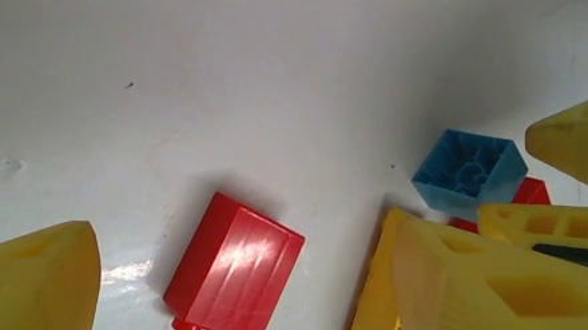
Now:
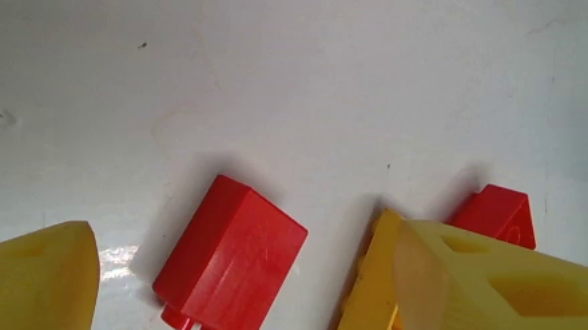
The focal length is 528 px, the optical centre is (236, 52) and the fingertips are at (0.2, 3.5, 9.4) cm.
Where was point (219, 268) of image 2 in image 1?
[218, 278]
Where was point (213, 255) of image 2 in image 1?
[211, 267]
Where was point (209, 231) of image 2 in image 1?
[208, 245]
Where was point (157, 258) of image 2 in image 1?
[164, 272]
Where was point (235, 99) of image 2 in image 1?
[225, 121]
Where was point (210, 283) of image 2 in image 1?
[212, 292]
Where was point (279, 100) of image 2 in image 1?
[269, 117]
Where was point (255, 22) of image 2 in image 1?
[238, 48]
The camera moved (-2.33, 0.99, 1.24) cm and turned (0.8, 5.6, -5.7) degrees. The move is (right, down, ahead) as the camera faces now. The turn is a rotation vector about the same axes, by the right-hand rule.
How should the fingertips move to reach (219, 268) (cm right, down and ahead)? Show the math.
Same point in image 1: (218, 278)
Lens distortion: small
With the camera's turn undone = (218, 278) rotated by (-0.8, -5.6, 5.7) degrees = (143, 284)
Parallax in x = 143 - 219 = -76 px
Pixels from centre = 143 - 236 = -93 px
Depth = (focal length × move right - pixels from centre × move ahead) / parallax = (528 × (-2.33) - (-93) × 1.24) / (-76) = (-1230.24 - (-115.32)) / (-76) = -1114.92 / (-76) = 14.7 cm
Right of the camera = (x - centre x) × depth / focal length = (219 - 236) × 14.7 / 528 = -0.5 cm
Down from the camera = (y - centre y) × depth / focal length = (268 - 52) × 14.7 / 528 = 6.0 cm
From the fingertips = (right, down, depth) - fingertips = (-0.5, 6.0, 14.7) - (0.2, 3.5, 9.4) = (-0.7, 2.5, 5.3) cm
Is that point where the fingertips would close? no
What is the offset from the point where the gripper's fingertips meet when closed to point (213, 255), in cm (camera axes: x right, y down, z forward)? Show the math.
Same point in image 1: (211, 267)
Lens distortion: small
With the camera's turn undone = (211, 267) rotated by (-0.8, -5.6, 5.7) degrees = (137, 272)
Parallax in x = 137 - 213 = -76 px
Pixels from centre = 137 - 236 = -99 px
Depth = (focal length × move right - pixels from centre × move ahead) / parallax = (528 × (-2.33) - (-99) × 1.24) / (-76) = (-1230.24 - (-122.76)) / (-76) = -1107.48 / (-76) = 14.6 cm
Right of the camera = (x - centre x) × depth / focal length = (213 - 236) × 14.6 / 528 = -0.6 cm
Down from the camera = (y - centre y) × depth / focal length = (255 - 52) × 14.6 / 528 = 5.6 cm
From the fingertips = (right, down, depth) - fingertips = (-0.6, 5.6, 14.6) - (0.2, 3.5, 9.4) = (-0.8, 2.1, 5.2) cm
Is that point where the fingertips would close? no
